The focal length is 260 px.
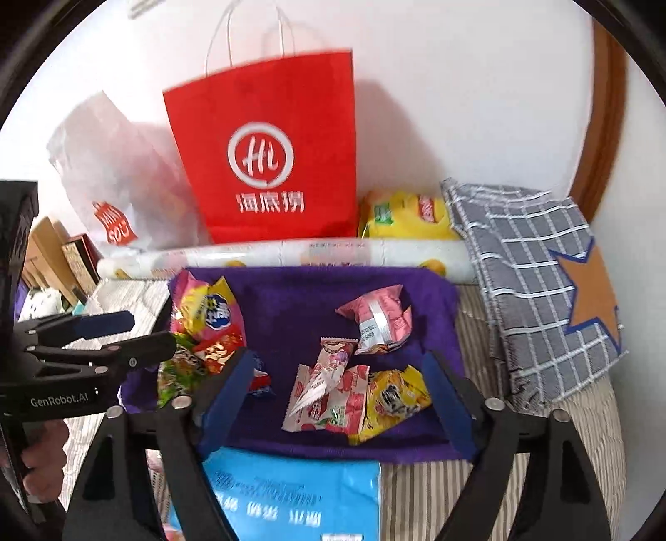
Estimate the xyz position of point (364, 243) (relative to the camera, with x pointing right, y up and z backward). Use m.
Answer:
(0.032, 0.047, -0.305)

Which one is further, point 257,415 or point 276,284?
point 276,284

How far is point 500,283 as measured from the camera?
0.742ft

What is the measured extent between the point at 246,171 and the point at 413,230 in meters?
0.23

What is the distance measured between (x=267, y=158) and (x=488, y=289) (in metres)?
0.28

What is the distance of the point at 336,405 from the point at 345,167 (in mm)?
241

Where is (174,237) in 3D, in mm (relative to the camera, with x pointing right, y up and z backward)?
(-258, 71, -341)

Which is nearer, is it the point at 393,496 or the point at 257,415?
the point at 393,496

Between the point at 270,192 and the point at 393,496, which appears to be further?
the point at 270,192

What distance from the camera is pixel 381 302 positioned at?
9.46 inches

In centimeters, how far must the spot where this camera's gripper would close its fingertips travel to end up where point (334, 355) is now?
9.0

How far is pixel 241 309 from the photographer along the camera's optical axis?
0.972 feet

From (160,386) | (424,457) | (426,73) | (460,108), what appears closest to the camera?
(424,457)

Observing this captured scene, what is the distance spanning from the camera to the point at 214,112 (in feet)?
0.72

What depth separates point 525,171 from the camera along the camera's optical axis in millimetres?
342

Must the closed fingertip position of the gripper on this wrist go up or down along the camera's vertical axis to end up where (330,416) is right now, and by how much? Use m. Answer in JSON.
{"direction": "down", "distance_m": 0.073}

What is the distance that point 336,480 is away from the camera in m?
0.13

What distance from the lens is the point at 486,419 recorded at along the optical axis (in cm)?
6.2

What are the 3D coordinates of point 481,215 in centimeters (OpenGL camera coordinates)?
(17.8, 8.3, -27.5)

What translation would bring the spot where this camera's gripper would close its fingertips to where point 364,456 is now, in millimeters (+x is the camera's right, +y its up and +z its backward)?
(18, -92, -27)

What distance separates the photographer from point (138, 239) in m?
0.31

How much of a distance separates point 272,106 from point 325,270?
0.20 meters

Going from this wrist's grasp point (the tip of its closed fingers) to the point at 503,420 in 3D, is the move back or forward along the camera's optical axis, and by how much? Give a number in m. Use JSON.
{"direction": "back", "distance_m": 0.072}

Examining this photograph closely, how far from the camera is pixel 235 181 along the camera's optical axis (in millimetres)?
291

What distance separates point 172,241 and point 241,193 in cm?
14.9

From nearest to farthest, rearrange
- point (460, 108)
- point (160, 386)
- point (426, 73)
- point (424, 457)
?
point (424, 457), point (160, 386), point (426, 73), point (460, 108)

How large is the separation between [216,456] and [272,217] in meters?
0.28
